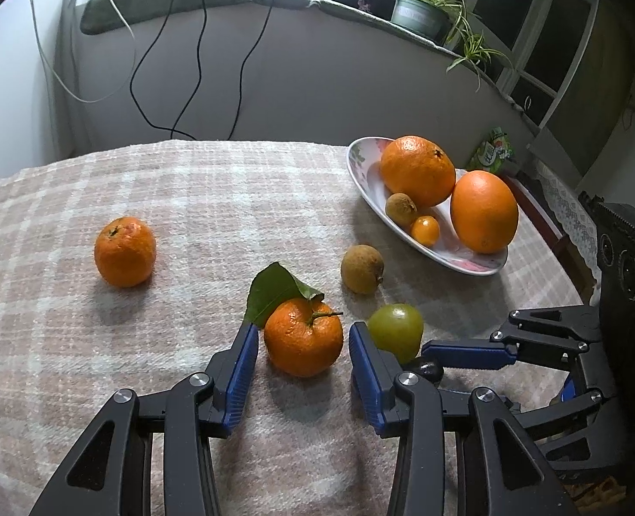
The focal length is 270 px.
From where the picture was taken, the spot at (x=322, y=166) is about 25.3 cm away.
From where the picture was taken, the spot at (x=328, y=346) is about 11.1 cm away.
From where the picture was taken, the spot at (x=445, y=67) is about 49.8 cm away.
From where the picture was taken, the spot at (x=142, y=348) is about 10.8 cm away.
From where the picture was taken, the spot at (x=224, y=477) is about 8.1 cm away.
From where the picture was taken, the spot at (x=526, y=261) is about 28.5 cm away.
